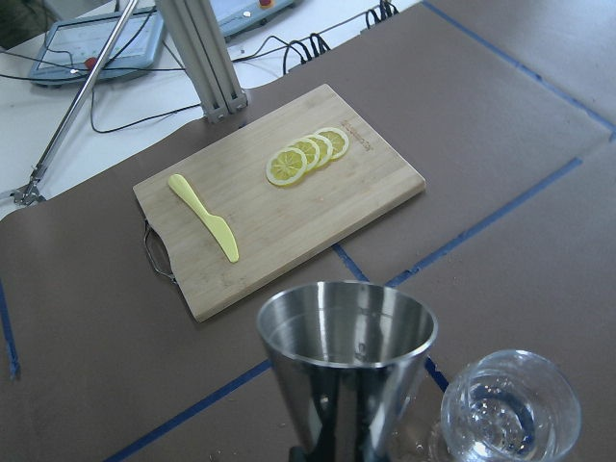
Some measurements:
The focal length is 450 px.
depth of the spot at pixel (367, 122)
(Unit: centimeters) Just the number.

65.9

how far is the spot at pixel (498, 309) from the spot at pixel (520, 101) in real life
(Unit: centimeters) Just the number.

32.4

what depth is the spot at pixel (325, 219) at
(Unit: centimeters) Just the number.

56.1

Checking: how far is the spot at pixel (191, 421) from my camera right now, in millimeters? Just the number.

470

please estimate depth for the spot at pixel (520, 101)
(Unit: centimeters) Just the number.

63.8

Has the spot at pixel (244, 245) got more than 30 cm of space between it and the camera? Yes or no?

yes

